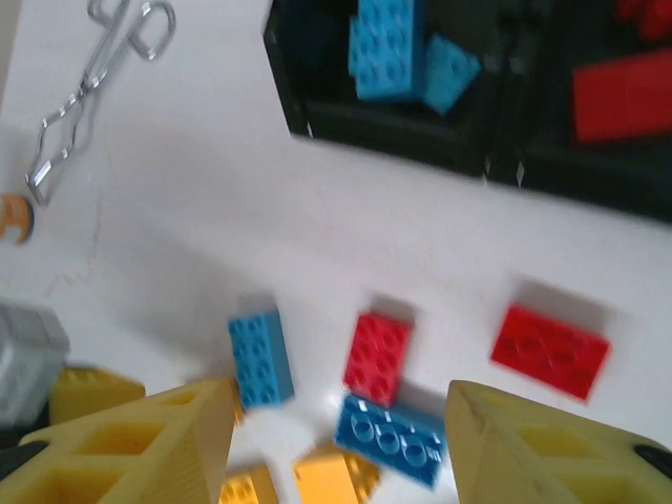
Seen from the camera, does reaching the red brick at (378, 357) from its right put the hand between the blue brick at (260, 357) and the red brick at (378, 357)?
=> no
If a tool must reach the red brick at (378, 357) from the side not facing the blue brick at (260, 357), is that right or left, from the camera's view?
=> right
